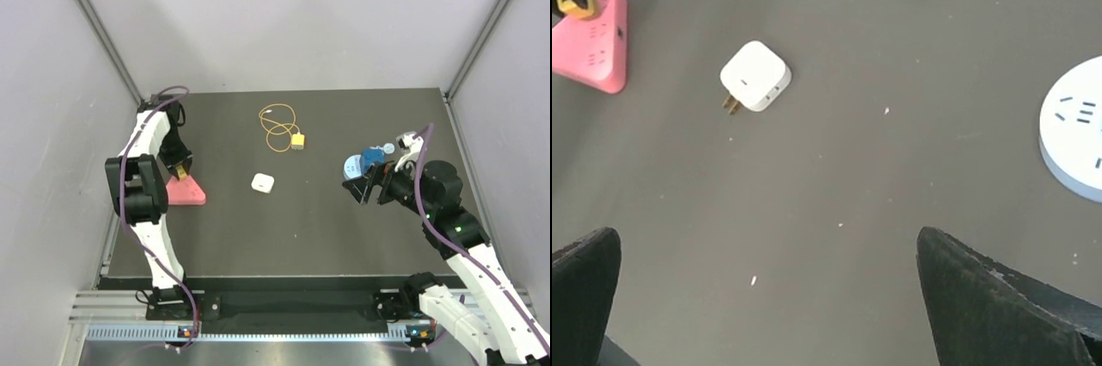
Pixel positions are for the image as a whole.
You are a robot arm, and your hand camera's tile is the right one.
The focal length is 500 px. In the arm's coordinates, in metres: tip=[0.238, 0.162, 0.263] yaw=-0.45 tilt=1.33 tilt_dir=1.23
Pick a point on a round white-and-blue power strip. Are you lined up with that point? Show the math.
Round white-and-blue power strip: pixel (1097, 147)
Spot straight below the gripper: (920, 331)
Offset right in the image ≈ 0.133 m
Offset up in the image ≈ 0.103 m
Image right, in the arm's axes = (cos(yaw), sin(yaw)) = (cos(-0.45), sin(-0.45)) = (0.900, -0.435)
Image up, in the arm's axes = (-sin(yaw), cos(yaw)) = (0.435, 0.900)
Move = offset right · image right + offset up · image up = 0.133 · (0.900, -0.435) + 0.103 · (0.435, 0.900) = (0.165, 0.035) m
New position = tip + move = (0.238, 0.162) + (0.165, 0.035) = (0.403, 0.197) m
Distance to move = √(0.165² + 0.035²) = 0.169 m
Lined up (within 0.02 m)? 0.169 ≥ 0.02, so no
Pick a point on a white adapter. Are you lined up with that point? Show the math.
White adapter: pixel (756, 75)
Spot straight below the gripper: (920, 331)
Offset right in the image ≈ -0.124 m
Offset up in the image ≈ 0.245 m
Image right, in the arm's axes = (cos(yaw), sin(yaw)) = (cos(-0.45), sin(-0.45)) = (0.900, -0.435)
Image up, in the arm's axes = (-sin(yaw), cos(yaw)) = (0.435, 0.900)
Move = offset right · image right + offset up · image up = -0.124 · (0.900, -0.435) + 0.245 · (0.435, 0.900) = (-0.005, 0.274) m
New position = tip + move = (0.238, 0.162) + (-0.005, 0.274) = (0.233, 0.436) m
Distance to move = √((-0.005)² + 0.274²) = 0.274 m
Lined up (within 0.02 m)? 0.274 ≥ 0.02, so no
